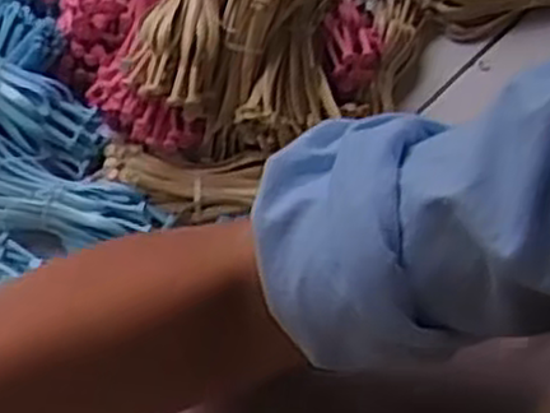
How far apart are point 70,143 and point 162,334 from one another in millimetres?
557

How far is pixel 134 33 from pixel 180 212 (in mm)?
165

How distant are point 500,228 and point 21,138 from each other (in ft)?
2.088

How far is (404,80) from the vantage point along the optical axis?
3.042ft

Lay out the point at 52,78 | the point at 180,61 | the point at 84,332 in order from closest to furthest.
1. the point at 84,332
2. the point at 180,61
3. the point at 52,78

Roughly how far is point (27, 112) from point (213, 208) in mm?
182

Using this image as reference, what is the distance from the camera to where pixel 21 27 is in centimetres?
87.2

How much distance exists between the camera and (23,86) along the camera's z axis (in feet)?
2.775

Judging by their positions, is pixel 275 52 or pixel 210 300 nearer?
pixel 210 300

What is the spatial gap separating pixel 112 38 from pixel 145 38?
0.263 ft

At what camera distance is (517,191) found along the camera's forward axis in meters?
0.267

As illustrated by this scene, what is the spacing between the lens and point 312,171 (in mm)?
324

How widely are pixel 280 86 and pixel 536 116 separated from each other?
0.559 metres

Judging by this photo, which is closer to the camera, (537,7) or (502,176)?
(502,176)

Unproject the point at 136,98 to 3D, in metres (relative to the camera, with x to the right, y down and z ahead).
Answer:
(-0.120, -0.093, 0.835)

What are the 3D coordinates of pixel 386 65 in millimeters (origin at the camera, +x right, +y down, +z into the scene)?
(105, -133, 911)

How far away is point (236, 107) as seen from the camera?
83.1cm

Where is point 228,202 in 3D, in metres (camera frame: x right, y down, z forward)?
(-0.041, -0.004, 0.851)

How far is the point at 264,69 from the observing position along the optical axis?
82.0 centimetres

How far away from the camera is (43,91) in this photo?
855 mm

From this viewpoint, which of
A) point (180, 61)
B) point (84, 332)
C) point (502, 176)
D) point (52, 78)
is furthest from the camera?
point (52, 78)

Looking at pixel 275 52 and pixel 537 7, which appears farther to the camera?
pixel 537 7

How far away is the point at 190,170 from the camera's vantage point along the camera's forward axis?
85.9 cm
